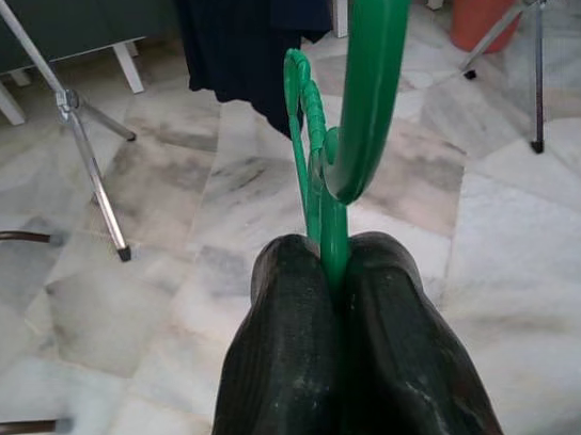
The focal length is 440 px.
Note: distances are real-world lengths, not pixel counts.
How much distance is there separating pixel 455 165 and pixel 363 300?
110.9cm

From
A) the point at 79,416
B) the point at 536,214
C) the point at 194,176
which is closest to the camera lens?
the point at 79,416

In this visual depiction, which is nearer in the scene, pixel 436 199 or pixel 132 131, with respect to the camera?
pixel 436 199

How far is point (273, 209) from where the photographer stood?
1058 millimetres

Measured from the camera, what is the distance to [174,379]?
82.1 cm

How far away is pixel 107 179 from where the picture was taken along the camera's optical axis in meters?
1.183

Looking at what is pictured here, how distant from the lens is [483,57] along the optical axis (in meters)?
1.362

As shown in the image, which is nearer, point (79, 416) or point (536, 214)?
point (79, 416)

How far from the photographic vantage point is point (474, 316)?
839 mm

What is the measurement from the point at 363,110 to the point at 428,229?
3.182 feet

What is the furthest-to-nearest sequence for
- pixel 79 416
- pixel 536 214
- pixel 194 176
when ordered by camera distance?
pixel 194 176
pixel 536 214
pixel 79 416

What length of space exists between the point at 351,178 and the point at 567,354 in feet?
3.024

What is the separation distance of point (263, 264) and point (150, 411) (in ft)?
2.713

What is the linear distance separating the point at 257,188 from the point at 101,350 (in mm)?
514

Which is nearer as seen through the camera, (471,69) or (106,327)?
(106,327)

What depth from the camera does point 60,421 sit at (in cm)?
78.9

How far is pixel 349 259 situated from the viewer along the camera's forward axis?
0.079 meters

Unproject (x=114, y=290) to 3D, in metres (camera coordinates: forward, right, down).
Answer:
(0.952, -0.386, 0.161)

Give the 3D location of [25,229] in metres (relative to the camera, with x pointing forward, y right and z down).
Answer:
(1.090, -0.666, 0.031)

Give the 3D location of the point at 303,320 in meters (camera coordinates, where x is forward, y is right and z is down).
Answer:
(0.063, 0.002, 0.015)

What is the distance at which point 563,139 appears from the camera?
3.650ft

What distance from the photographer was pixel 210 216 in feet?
3.485

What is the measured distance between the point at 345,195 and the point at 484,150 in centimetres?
117.0
